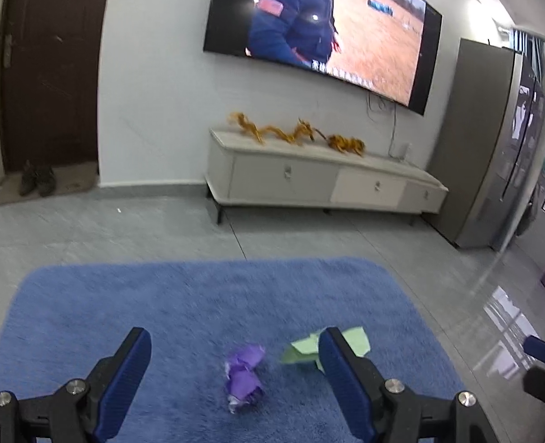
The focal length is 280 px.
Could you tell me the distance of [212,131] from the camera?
1322 millimetres

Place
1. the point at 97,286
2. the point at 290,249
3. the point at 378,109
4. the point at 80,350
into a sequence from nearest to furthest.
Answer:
the point at 80,350
the point at 97,286
the point at 290,249
the point at 378,109

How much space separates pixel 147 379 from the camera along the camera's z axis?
0.680ft

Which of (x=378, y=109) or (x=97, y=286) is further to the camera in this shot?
(x=378, y=109)

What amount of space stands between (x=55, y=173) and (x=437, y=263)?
2692mm

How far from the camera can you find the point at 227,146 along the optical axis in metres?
1.165

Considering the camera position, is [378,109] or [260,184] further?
[378,109]

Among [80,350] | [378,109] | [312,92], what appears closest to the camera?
[80,350]

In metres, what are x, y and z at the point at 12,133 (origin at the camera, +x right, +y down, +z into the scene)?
(-1.851, -0.749, 1.281)

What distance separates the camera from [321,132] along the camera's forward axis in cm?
159.7

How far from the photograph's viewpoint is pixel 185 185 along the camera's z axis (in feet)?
4.861

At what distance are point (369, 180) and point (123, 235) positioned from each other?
4.478 feet

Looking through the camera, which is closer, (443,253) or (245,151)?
(245,151)

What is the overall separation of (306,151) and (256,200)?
14.20 inches

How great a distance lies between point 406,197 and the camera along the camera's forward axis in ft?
5.853

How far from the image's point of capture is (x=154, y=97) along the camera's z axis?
3.845ft

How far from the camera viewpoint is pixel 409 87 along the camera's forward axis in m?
1.559

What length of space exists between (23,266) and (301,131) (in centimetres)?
149.4

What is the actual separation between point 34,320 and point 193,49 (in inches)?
51.60

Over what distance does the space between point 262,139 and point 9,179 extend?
1.846 meters

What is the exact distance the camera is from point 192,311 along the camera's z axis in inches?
11.54

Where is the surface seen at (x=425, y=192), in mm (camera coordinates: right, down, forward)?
(1140, -245, 1830)

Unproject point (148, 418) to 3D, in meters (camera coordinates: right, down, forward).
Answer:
(-0.103, 0.169, 0.175)
